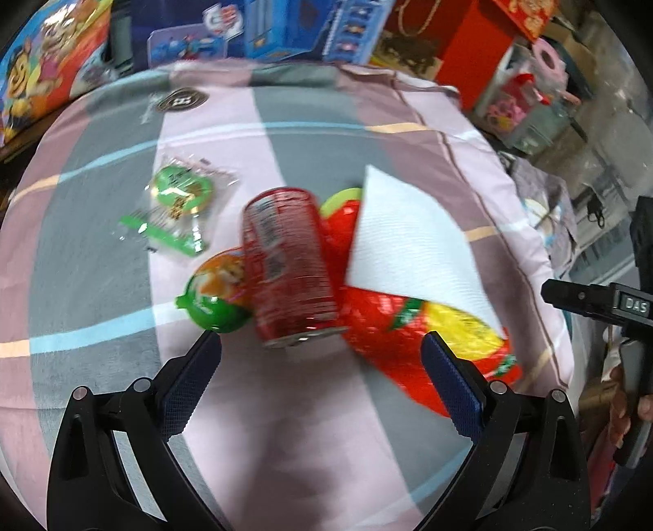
Find the striped cloth and give the pixel.
Answer:
column 261, row 449
Along the viewing direction, how far away is the red snack bag? Tell me briefly.
Answer:
Approximately 14.8 cm.
